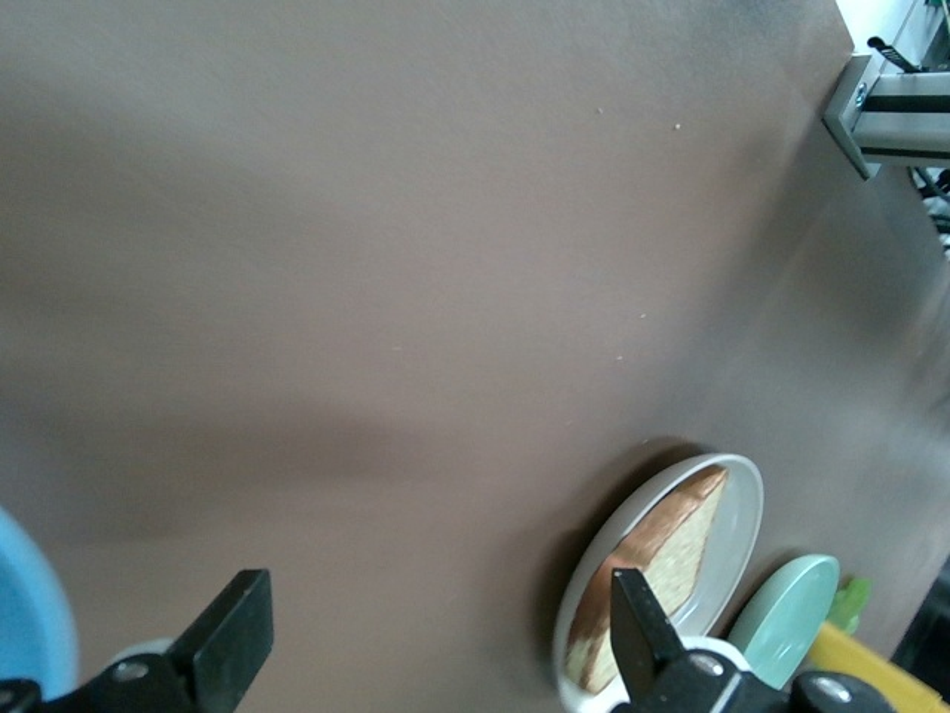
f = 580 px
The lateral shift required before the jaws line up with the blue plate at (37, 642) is 11.0 centimeters to the left.
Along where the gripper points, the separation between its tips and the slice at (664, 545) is 14.9 centimeters.
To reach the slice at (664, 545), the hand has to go right.
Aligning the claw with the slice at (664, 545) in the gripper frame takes 11.2 centimeters to the right and 5.2 centimeters down.
